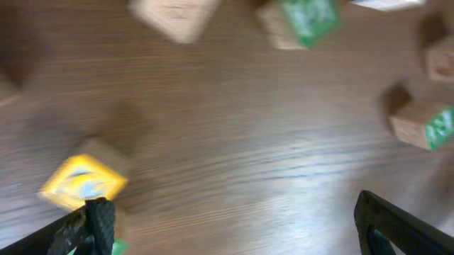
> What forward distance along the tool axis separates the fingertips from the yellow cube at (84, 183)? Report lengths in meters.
0.032 meters from the fingertips.
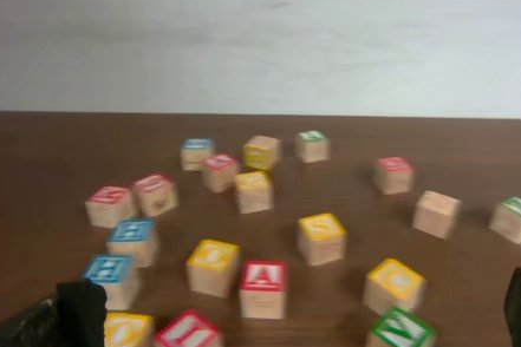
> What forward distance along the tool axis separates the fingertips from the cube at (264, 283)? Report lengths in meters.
0.143 meters from the fingertips.
